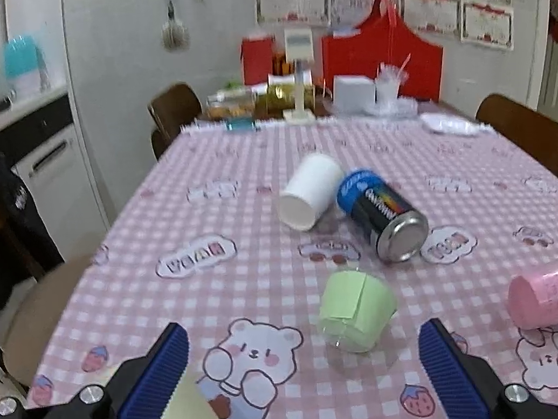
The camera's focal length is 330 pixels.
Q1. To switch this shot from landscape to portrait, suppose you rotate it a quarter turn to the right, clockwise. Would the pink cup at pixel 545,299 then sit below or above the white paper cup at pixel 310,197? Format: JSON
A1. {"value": "below"}

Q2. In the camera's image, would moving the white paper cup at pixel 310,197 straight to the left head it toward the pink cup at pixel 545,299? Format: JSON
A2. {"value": "no"}

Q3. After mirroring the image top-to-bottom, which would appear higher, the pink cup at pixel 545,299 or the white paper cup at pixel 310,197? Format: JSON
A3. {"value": "the pink cup"}

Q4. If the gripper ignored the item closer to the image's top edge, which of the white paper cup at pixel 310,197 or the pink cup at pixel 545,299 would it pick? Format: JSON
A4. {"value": "the pink cup"}

